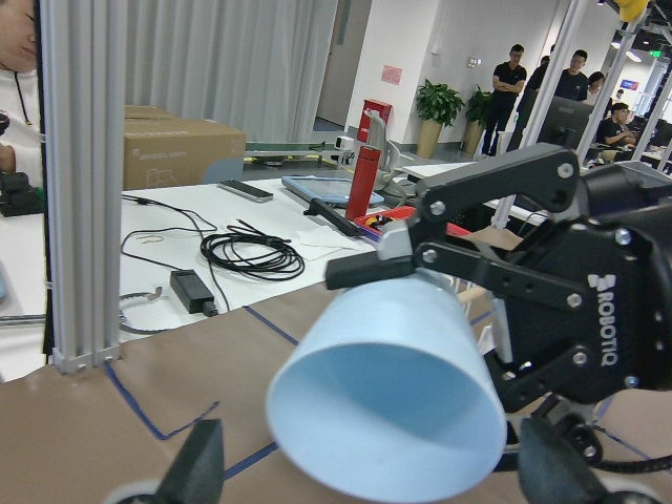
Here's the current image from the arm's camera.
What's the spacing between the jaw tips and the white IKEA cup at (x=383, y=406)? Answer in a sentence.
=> The gap between the jaw tips and the white IKEA cup at (x=383, y=406) is about 40mm.
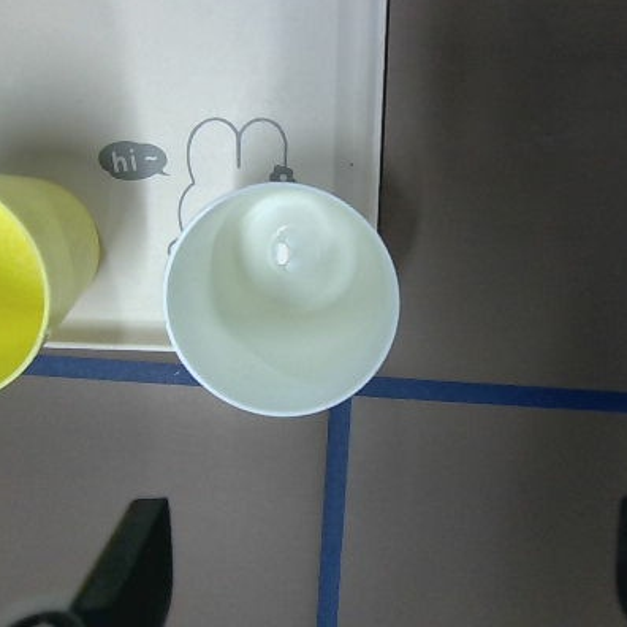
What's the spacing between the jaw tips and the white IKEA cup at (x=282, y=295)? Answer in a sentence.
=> The gap between the jaw tips and the white IKEA cup at (x=282, y=295) is about 171mm.
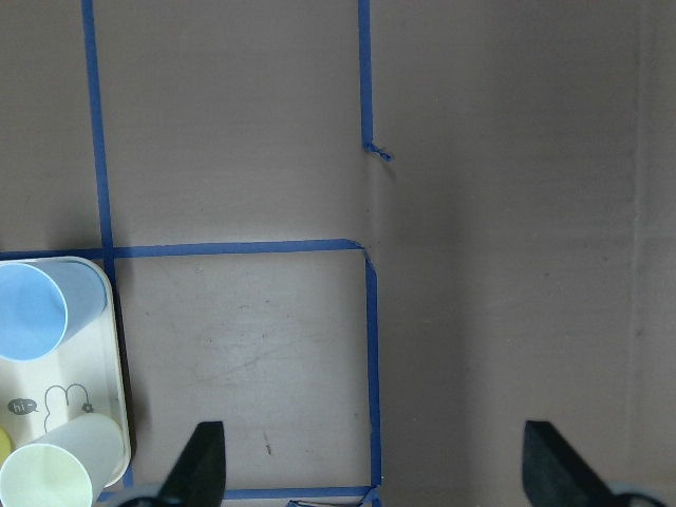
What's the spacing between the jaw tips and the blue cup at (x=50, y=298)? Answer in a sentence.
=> The gap between the jaw tips and the blue cup at (x=50, y=298) is about 405mm.
